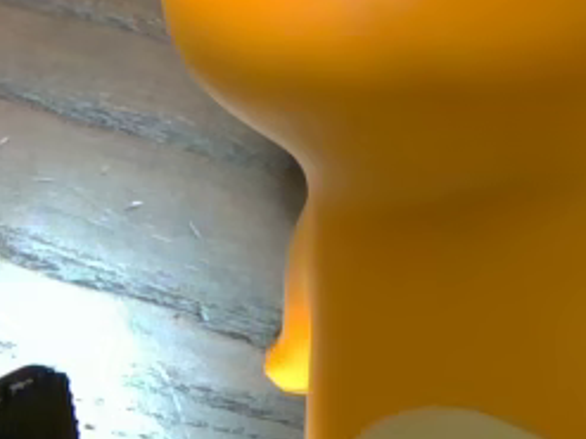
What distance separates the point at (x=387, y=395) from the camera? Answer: 91 mm
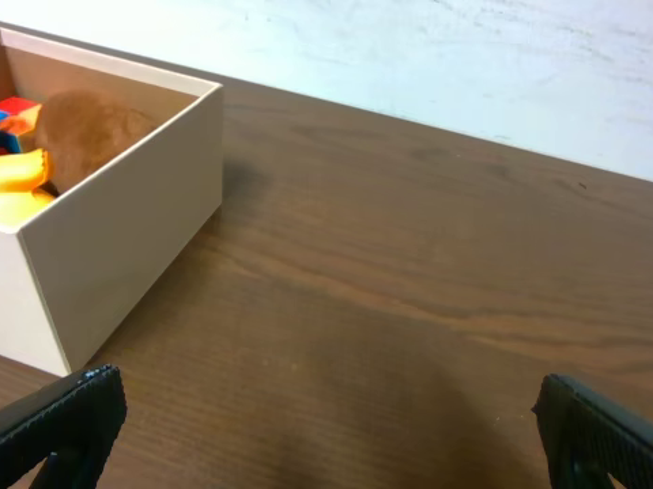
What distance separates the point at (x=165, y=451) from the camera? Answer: 213 mm
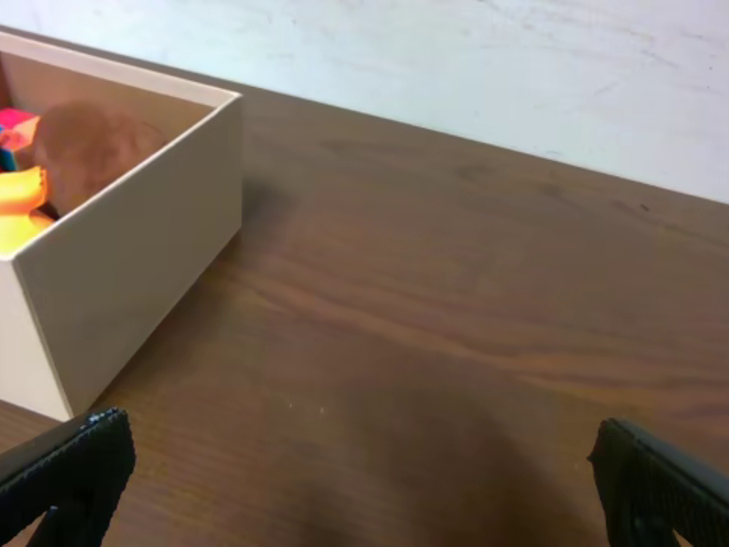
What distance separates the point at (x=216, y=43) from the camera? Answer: 571 mm
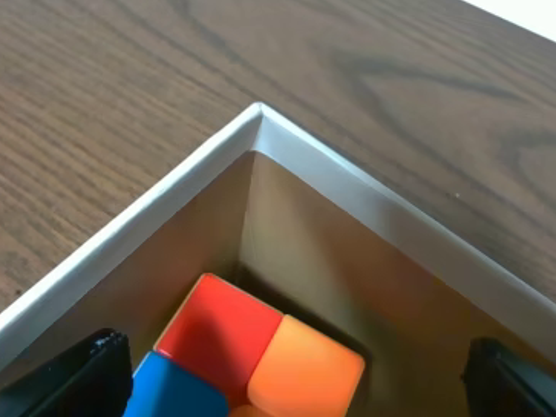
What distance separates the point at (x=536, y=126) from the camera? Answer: 261 mm
